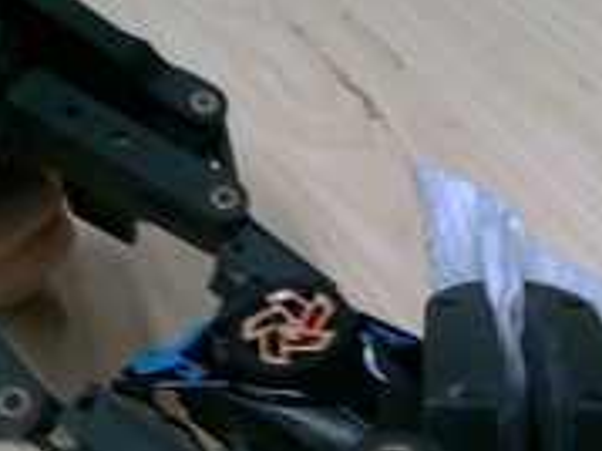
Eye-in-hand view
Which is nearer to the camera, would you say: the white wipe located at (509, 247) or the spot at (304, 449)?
the white wipe located at (509, 247)
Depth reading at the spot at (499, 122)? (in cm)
27.4 cm
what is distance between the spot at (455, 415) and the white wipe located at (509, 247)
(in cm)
3.3 cm
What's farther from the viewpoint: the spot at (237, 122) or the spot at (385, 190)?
the spot at (237, 122)
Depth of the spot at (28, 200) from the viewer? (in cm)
18.3 cm
